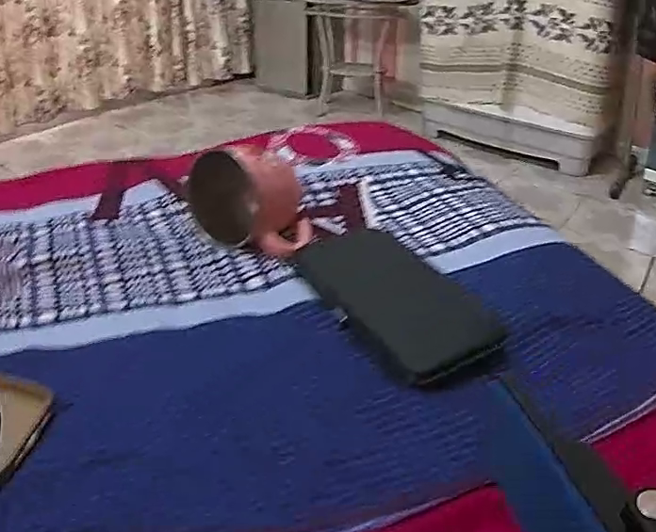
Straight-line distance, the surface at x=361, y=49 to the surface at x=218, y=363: 104 inches.
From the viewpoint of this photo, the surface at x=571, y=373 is 13 inches away.
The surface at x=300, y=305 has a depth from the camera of 15 inches.
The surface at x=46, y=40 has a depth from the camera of 88 inches.
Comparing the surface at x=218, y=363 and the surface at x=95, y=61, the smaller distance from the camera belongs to the surface at x=218, y=363.
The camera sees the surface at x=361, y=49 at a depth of 107 inches.
